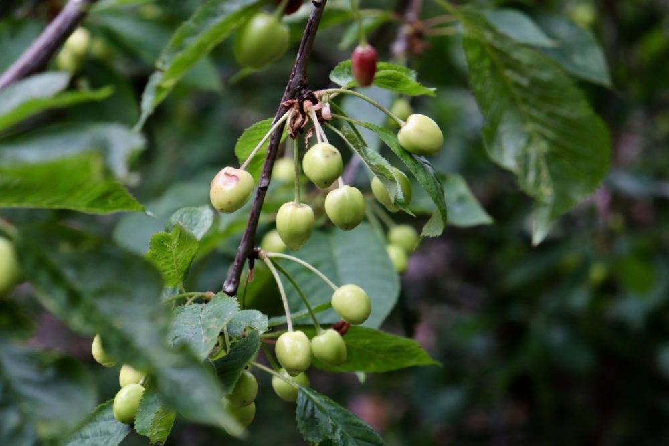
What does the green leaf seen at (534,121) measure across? The estimated width of the green leaf seen at (534,121) is 4.0 cm.
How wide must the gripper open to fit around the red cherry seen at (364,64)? The red cherry seen at (364,64) has a width of 0.7 cm.
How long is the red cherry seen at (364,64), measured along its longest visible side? The maximum extent of the red cherry seen at (364,64) is roughly 1.2 cm.
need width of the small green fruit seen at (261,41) The breadth of the small green fruit seen at (261,41) is about 1.3 cm.
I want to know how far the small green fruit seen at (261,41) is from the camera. Looking through the camera, the small green fruit seen at (261,41) is about 28.8 cm away.
